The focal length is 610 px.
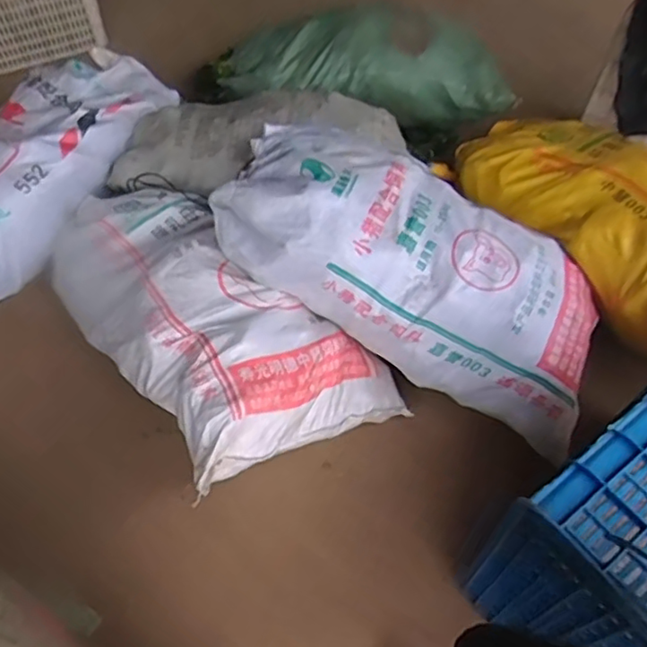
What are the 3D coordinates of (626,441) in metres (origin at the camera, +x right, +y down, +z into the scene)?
(0.408, 0.158, 0.822)

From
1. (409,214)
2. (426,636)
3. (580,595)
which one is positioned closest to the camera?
(580,595)

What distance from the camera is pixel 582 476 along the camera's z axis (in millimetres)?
799

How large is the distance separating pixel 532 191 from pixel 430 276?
422 millimetres

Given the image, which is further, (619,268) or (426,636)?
(619,268)

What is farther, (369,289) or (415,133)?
(415,133)

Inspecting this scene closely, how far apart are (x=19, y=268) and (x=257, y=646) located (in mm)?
1093

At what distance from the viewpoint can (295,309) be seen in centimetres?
131.1

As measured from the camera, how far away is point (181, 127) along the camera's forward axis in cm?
172.3

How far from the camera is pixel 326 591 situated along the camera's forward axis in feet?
3.942

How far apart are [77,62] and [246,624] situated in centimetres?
176.3

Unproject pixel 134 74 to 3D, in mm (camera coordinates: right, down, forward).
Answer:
(-606, -799, 1958)

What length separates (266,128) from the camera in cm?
160.1

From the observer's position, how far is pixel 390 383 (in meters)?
1.428

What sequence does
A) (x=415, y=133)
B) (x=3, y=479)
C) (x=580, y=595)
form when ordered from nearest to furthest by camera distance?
(x=580, y=595)
(x=3, y=479)
(x=415, y=133)

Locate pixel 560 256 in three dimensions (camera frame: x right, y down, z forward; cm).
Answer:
(53.2, -15.0, 136.9)

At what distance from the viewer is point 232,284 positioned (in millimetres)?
1338

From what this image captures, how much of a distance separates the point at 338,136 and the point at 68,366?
1.164 metres

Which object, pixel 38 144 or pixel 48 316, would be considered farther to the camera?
pixel 48 316

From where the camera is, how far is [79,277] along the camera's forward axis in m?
1.564

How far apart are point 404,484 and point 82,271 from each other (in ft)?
3.117

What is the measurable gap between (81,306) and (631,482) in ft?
4.222

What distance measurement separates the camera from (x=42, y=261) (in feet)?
5.443
